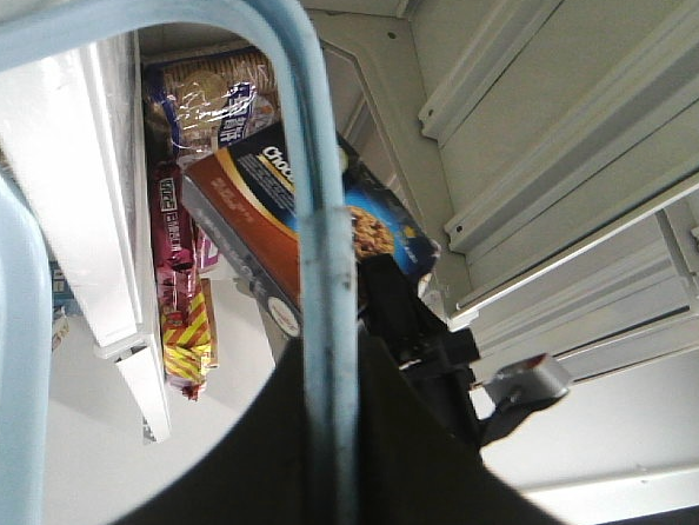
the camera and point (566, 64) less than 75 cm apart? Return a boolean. True
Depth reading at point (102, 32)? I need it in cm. 12.6
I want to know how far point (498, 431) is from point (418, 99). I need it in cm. 33.2
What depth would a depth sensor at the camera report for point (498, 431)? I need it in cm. 40.0
